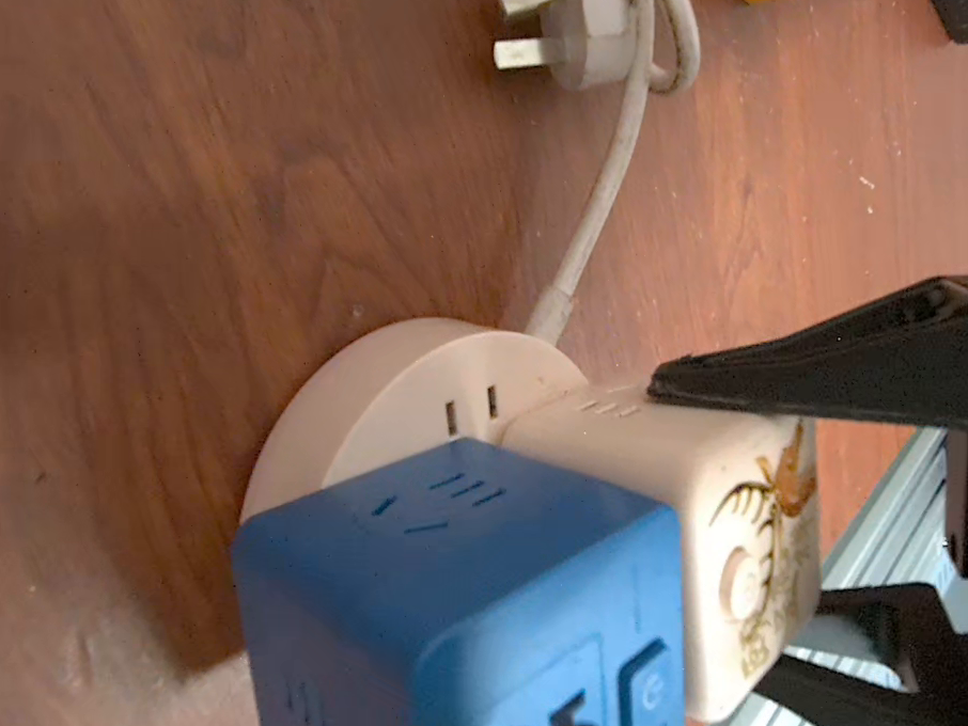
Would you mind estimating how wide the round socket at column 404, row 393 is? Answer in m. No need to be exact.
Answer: 0.03 m
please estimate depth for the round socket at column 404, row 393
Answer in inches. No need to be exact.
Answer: 6 in
